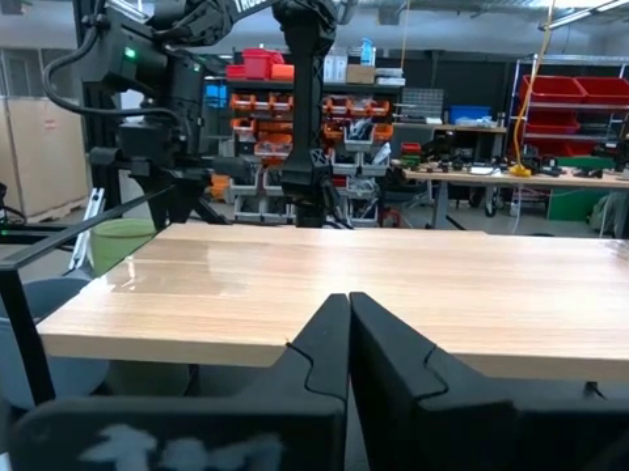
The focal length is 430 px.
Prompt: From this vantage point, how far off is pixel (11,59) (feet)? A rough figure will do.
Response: 12

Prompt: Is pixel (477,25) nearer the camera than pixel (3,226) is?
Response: No.

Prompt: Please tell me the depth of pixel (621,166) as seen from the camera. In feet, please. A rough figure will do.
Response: 9

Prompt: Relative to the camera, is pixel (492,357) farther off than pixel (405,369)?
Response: Yes.

